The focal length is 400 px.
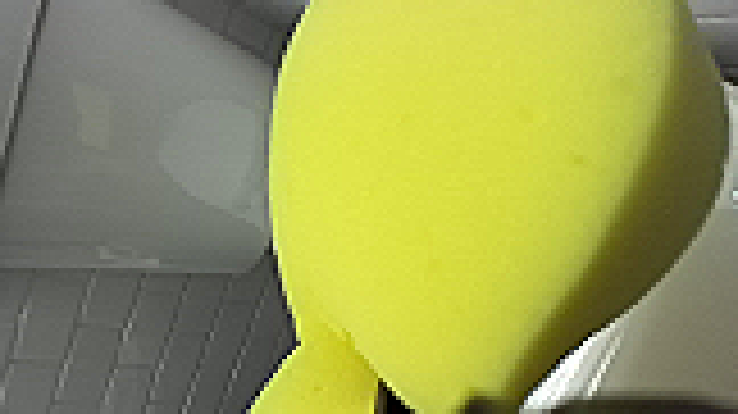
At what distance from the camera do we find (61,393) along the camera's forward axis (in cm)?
65.0

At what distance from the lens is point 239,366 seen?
82.5 cm

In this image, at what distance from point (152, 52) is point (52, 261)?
0.298m

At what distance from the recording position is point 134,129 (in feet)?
1.583

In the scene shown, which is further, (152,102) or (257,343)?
(257,343)

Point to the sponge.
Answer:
(471,188)

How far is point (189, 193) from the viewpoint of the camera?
0.541 m

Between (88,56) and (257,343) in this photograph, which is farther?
(257,343)

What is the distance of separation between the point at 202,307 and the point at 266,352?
0.184m

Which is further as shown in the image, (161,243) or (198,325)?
(198,325)

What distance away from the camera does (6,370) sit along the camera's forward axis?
1.975 feet

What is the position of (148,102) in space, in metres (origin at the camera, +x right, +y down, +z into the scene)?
(-0.276, -0.131, 0.486)

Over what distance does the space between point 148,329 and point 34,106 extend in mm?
447

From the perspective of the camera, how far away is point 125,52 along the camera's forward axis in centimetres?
46.4

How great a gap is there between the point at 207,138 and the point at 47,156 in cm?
18.0

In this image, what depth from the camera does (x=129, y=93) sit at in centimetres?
47.2

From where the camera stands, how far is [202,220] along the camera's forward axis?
0.562 m

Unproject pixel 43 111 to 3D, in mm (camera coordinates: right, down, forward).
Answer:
(-357, -105, 420)
